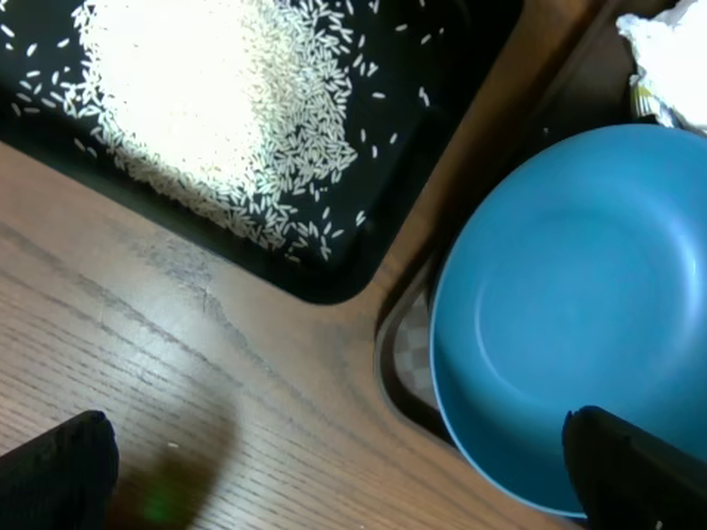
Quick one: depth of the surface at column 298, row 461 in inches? 10.9 inches
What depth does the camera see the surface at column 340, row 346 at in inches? 10.7 inches
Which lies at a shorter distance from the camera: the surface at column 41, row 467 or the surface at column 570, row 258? the surface at column 41, row 467
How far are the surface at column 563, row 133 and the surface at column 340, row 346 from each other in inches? 6.8 inches
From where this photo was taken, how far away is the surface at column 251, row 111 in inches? 9.5 inches
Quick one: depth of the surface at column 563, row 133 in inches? 10.6 inches
